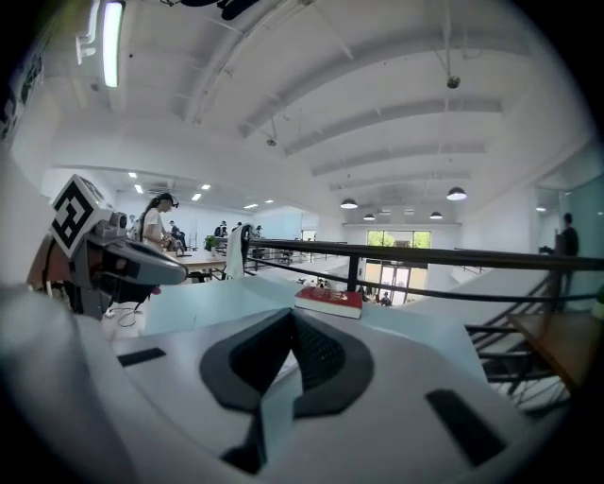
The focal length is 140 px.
### From the camera, how far is the surface at column 221, row 145 in feet?
9.1 ft

### Depth of the red book from the viewer in feet?
1.8 ft

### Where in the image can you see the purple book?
no purple book in view

